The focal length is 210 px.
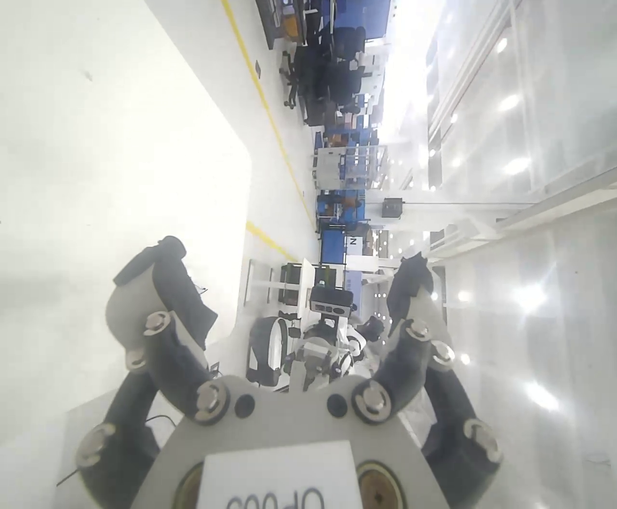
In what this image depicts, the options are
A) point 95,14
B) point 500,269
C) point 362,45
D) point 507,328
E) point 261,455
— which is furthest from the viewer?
point 500,269

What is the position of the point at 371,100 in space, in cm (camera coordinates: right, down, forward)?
(145.7, -295.4, 416.5)

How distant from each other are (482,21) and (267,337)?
7.92m

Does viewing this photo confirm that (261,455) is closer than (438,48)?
Yes

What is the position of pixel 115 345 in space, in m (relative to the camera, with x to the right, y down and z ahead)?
(-0.272, 0.139, 0.323)

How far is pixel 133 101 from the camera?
327 millimetres

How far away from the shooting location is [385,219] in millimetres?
6269

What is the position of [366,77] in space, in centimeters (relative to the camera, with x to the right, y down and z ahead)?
(121.3, -306.9, 375.7)

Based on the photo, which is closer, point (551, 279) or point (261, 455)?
point (261, 455)

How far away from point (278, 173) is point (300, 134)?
1.56 m

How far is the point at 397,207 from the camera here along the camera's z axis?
6.01 metres

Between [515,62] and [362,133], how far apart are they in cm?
315.9

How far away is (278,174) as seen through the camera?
2988mm

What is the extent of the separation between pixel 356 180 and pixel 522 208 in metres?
3.46

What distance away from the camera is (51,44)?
0.23 metres

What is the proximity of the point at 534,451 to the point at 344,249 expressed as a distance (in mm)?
4862

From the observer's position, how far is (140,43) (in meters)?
0.33

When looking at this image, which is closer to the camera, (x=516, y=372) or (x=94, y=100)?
(x=94, y=100)

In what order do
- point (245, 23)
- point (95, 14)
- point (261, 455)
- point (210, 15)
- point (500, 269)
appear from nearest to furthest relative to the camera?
point (261, 455) → point (95, 14) → point (210, 15) → point (245, 23) → point (500, 269)

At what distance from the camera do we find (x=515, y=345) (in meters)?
3.48

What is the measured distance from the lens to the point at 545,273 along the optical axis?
3.46 m

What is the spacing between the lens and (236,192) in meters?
0.65

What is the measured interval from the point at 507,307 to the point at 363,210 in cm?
371.6
